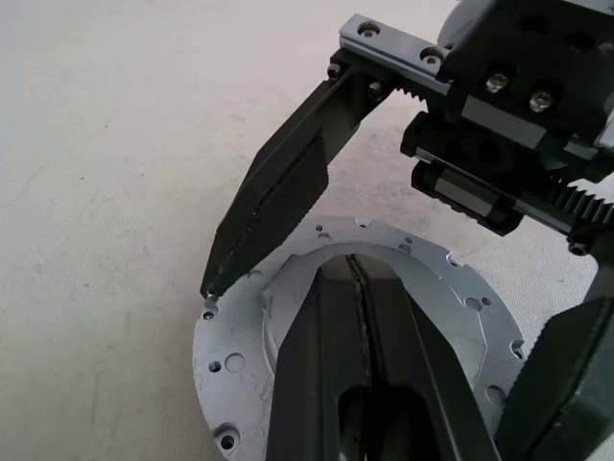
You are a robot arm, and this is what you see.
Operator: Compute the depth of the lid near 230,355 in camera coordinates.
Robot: 10.4 centimetres
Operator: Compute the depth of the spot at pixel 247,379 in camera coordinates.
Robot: 10.0 centimetres
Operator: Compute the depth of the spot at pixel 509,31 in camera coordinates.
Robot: 8.1 centimetres
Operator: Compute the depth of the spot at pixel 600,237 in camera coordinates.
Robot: 9.6 centimetres
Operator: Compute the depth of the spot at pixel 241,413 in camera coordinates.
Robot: 9.4 centimetres
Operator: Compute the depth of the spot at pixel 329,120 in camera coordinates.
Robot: 10.5 centimetres
